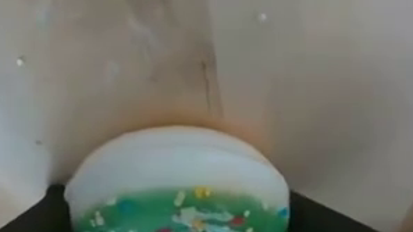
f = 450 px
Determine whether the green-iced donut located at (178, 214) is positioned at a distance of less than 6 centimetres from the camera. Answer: No
